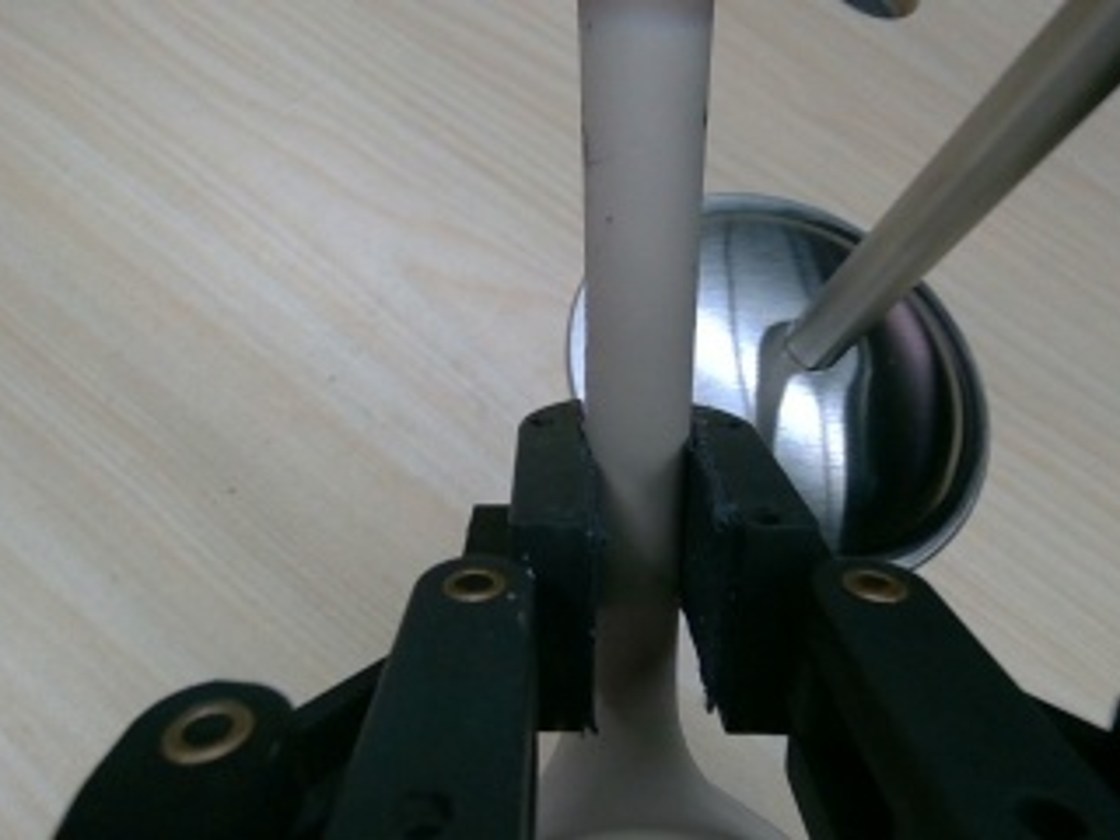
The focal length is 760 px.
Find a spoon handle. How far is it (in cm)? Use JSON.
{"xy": [1100, 36], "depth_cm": 13.1}
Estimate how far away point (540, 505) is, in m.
0.078
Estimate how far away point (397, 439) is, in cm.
22.4
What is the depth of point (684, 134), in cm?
7.6
